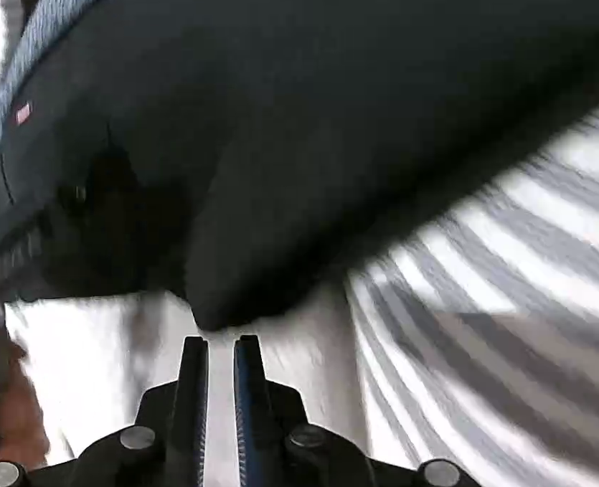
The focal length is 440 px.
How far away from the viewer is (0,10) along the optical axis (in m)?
0.213

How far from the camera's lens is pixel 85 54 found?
0.196 meters

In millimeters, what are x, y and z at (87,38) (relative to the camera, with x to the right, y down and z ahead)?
(-105, -107, 193)

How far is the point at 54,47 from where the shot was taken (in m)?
0.214

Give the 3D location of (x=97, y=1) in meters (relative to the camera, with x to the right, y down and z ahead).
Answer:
(-0.098, -0.125, 0.185)

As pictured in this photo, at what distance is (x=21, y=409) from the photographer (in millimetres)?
169

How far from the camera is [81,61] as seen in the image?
198 millimetres

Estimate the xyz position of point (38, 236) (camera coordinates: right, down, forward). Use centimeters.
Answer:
(-9.2, -0.3, 13.9)

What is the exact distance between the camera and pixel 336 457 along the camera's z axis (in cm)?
7.6

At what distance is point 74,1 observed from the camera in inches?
7.51

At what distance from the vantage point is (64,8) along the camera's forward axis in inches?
7.72

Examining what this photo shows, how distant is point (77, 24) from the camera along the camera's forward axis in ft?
0.648

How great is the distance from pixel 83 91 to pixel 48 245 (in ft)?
0.326
